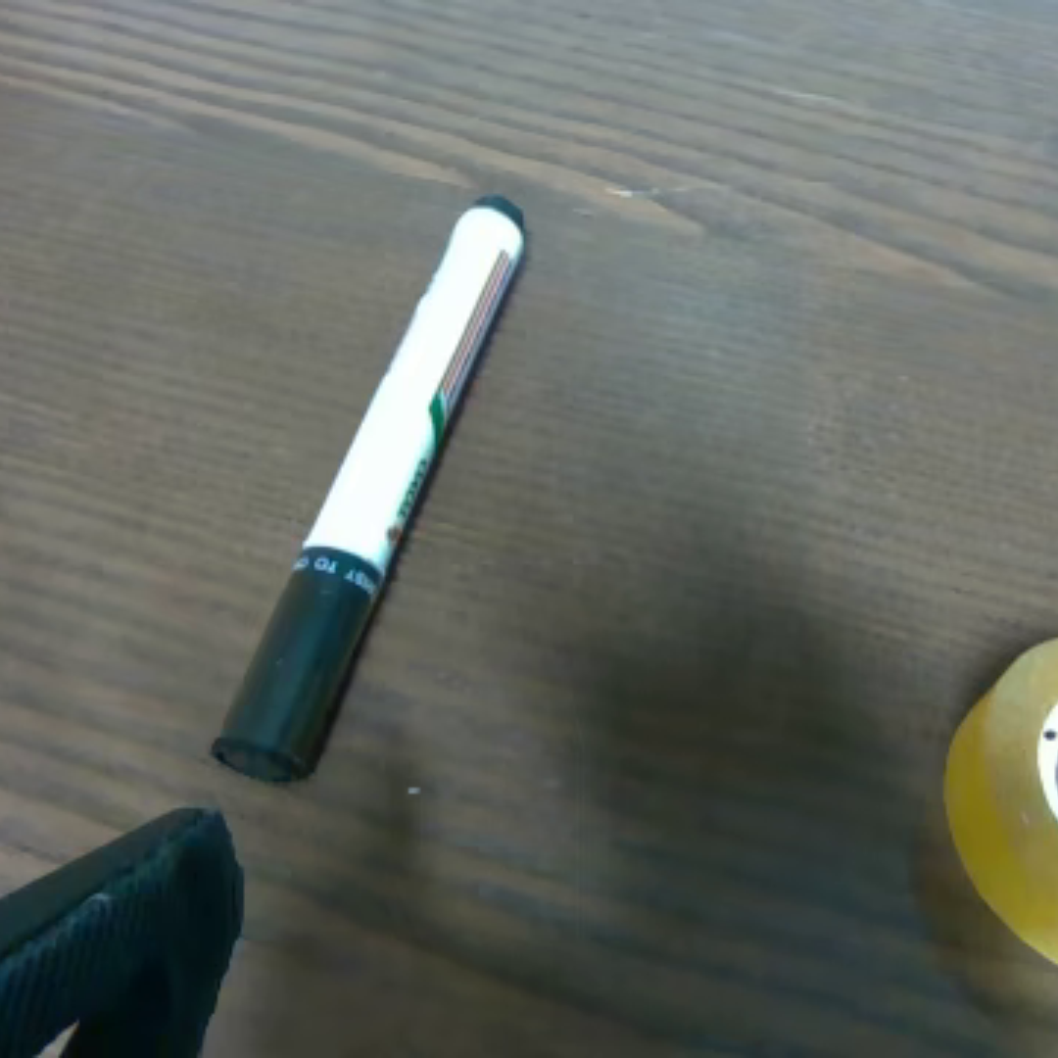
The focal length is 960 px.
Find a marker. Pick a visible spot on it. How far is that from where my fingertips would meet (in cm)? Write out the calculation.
Where the fingertips would meet: at (663, 868), depth ≈ 9.5 cm
Marker: at (271, 739), depth ≈ 15.5 cm
Forward = object depth - fingertip depth = 15.5 - 9.5 = 6.0 cm
Right of the fingertips ≈ -6.4 cm
Down from the fingertips ≈ 0.0 cm
Distance = √(forward² + right² + down²) = √(6.0² + (-6.4)² + 0.0²) = 8.8 cm
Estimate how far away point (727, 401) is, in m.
0.216
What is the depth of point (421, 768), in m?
0.165
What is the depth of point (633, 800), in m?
0.165
